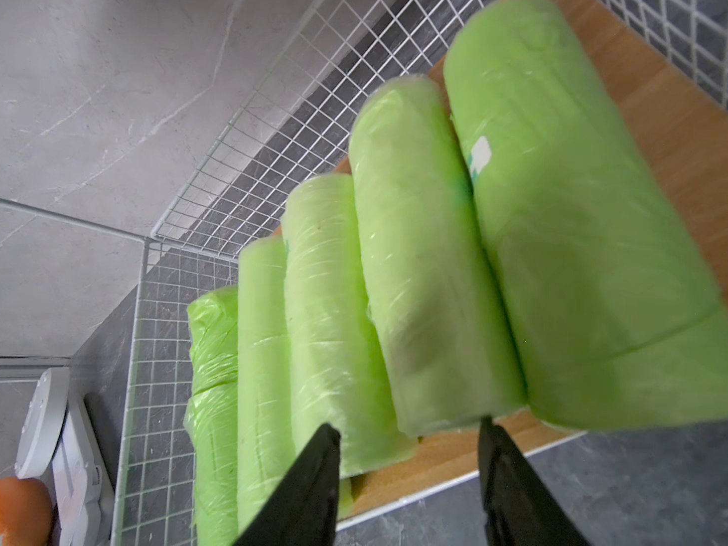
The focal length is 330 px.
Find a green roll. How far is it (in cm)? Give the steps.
Pixel: (429, 258)
Edges: (379, 88), (466, 426)
Size in pixels = √((466 - 379)² + (426 - 88)²) = 349 px
Physical size ≈ 12.7 cm
Depth = focal length · physical size / size in pixels = 330 · 12.7 / 349 = 12.0 cm
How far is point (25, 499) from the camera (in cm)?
44.3
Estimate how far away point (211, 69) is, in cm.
28.8
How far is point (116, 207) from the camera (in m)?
0.390
